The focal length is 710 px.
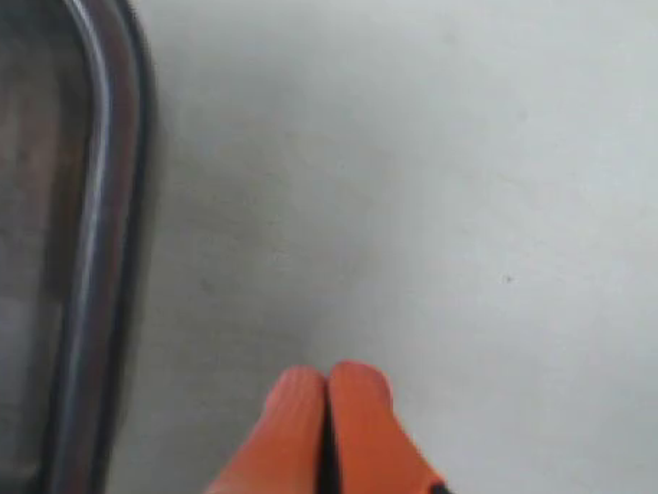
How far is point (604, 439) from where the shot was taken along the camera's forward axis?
7.81 inches

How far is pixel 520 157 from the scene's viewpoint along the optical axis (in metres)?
0.194

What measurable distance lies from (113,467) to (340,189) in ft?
0.330

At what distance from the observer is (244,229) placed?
0.197 meters

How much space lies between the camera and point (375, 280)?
19.7 centimetres

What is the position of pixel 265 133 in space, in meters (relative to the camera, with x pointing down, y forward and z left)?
(-0.031, 0.195, 0.017)

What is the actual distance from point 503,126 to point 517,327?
56 millimetres

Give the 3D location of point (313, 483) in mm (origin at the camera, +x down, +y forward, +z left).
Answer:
(28, 84, 2)

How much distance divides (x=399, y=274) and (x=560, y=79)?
69 millimetres

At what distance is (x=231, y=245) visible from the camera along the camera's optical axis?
0.648 ft

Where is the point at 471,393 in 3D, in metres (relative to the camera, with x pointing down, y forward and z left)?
(0.041, 0.198, -0.040)

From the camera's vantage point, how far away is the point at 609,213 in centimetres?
19.4

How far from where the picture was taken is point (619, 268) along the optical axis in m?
0.195

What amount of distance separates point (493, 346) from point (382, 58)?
0.279 ft

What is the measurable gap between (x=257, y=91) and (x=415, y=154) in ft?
0.154

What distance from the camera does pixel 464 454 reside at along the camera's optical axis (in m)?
0.199

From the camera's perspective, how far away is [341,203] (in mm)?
196

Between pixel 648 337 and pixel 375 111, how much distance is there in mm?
98
